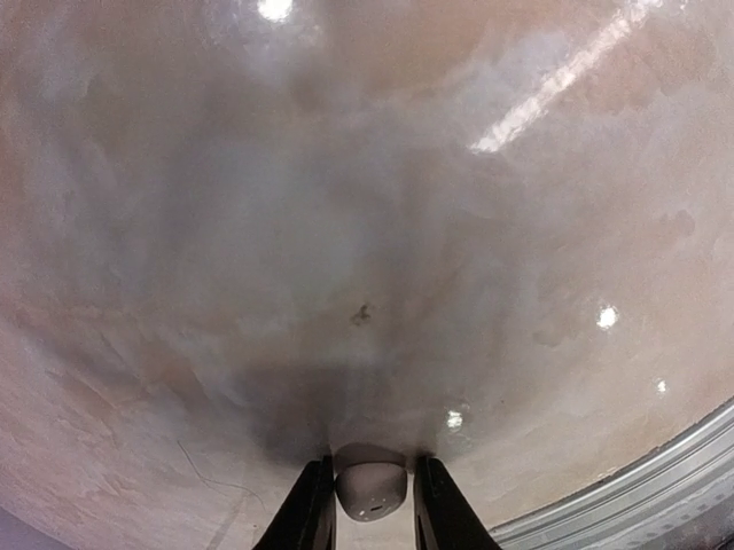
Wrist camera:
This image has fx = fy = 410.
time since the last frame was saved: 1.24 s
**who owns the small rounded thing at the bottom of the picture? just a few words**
can't tell from the photo

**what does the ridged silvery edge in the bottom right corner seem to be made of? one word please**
metal

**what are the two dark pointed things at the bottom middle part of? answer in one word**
gripper

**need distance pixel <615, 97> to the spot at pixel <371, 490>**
About 9.4 cm.

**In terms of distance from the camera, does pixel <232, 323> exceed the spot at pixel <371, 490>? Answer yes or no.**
No.

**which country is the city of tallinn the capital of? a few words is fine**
it's estonia

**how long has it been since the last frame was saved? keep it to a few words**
1.24 s

